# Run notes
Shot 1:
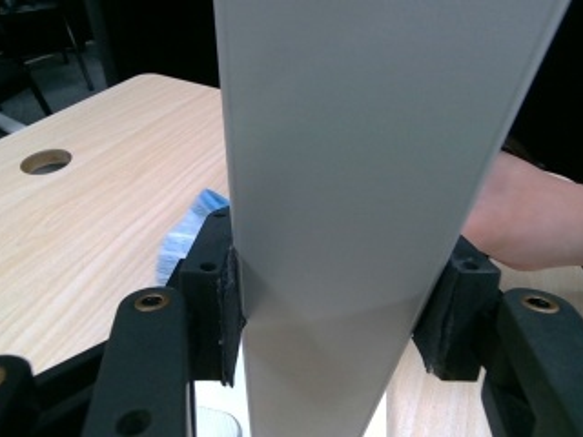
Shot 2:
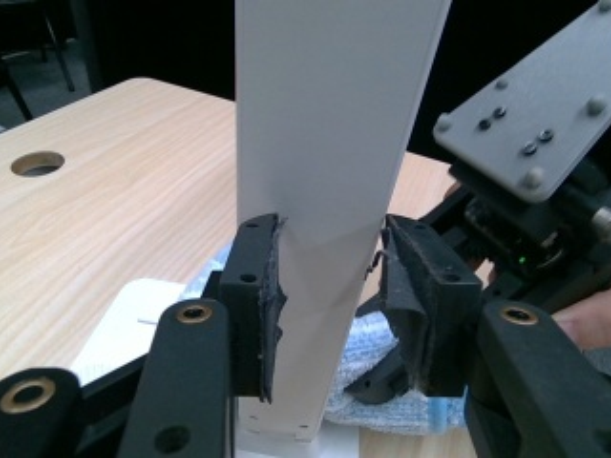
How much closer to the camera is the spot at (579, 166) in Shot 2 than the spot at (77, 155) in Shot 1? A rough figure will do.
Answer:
28 cm
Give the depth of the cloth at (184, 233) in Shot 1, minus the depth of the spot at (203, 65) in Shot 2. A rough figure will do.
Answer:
-89 cm
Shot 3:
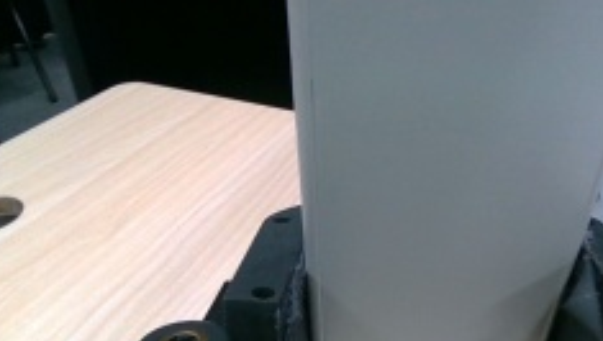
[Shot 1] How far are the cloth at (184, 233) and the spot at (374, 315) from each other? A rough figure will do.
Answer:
26 cm
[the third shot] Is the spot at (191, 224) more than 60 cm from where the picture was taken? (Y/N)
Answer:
N
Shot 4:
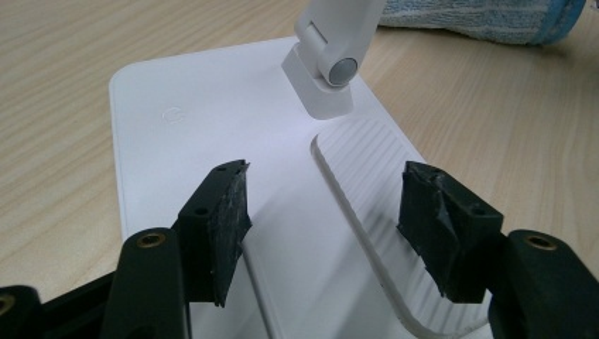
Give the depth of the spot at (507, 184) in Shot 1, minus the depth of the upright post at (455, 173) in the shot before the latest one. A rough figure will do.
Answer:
14 cm
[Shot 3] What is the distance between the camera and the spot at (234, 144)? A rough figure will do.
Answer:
53 cm
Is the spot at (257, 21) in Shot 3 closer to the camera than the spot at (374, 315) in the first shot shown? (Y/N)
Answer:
N
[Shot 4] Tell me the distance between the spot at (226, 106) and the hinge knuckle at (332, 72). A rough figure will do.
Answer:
5 cm
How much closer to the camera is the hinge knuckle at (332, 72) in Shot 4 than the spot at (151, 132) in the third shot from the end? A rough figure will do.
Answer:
35 cm
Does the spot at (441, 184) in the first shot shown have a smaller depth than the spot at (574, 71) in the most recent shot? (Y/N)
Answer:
Y
